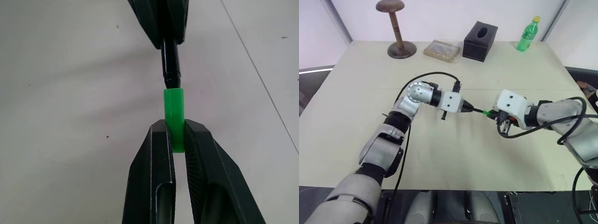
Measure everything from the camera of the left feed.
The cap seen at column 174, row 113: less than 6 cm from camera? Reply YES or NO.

NO

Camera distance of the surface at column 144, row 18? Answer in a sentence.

It's 10.0 cm away.

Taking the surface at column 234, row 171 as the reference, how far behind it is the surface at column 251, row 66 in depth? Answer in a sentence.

It's 21.0 cm farther away.

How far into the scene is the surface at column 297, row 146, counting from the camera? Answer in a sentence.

I'd say 26.8 cm.

